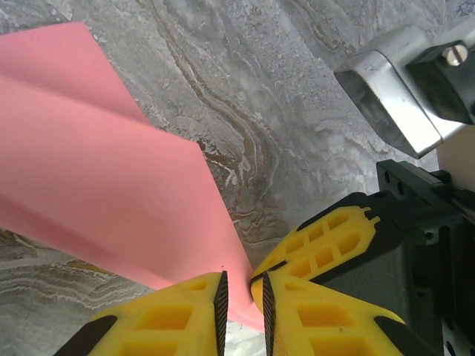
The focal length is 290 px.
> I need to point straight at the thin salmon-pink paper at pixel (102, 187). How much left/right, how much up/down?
Left 1.8 inches, up 1.1 inches
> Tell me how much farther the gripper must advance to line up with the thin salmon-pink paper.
Approximately 0.6 inches
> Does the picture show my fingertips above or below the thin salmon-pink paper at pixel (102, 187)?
Below
